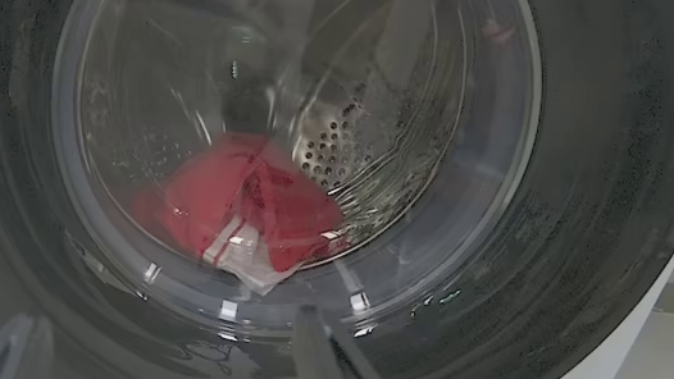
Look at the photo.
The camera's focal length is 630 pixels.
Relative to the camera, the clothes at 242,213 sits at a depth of four hundred eighty-nine millimetres.
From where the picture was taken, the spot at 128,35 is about three hundred seventy-seven millimetres away.
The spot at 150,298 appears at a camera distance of four hundred ten millimetres.
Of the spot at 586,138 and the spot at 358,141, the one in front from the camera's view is the spot at 586,138.
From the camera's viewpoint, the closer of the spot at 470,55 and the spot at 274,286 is the spot at 470,55.
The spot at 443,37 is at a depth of four hundred thirteen millimetres.
